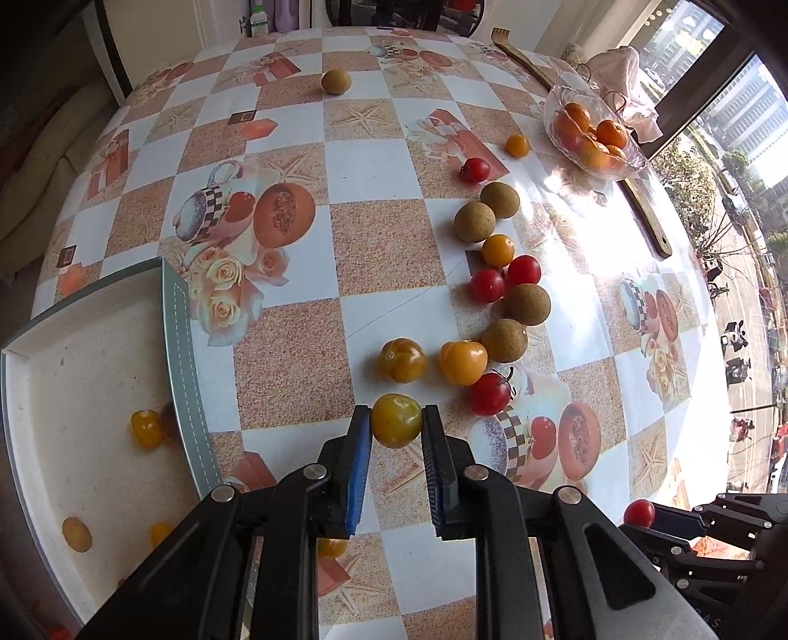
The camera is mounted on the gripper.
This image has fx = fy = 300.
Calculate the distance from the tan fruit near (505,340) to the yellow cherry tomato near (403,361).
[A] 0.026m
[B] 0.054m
B

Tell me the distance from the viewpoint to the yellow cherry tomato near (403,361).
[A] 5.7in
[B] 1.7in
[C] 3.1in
A

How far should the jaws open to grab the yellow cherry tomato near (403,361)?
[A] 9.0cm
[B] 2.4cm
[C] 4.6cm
B

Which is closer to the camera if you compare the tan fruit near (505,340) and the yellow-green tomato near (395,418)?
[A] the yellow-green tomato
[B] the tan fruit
A

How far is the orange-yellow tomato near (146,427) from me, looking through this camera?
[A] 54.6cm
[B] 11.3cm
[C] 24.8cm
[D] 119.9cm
B

